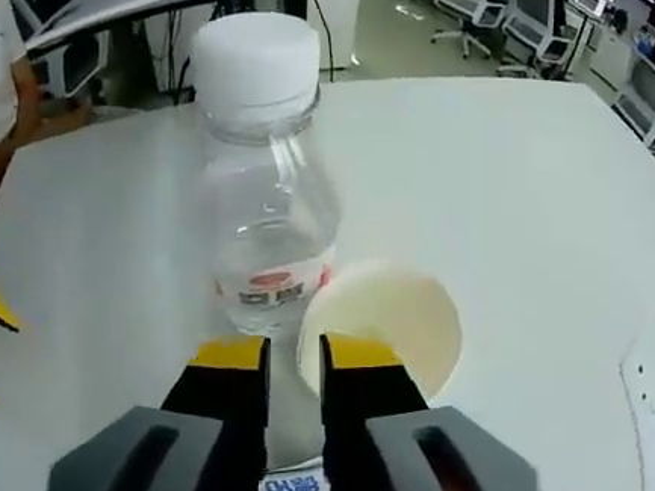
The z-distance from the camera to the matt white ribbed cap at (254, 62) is 6 centimeters.
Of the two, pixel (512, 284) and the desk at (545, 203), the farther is the desk at (545, 203).
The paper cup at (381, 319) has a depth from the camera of 14 centimeters.
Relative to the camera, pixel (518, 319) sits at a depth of 22 centimeters.
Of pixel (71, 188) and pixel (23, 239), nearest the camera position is pixel (23, 239).
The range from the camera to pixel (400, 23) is 246 centimeters.
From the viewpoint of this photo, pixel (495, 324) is 21 centimeters away.
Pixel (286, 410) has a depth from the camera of 17 centimeters.
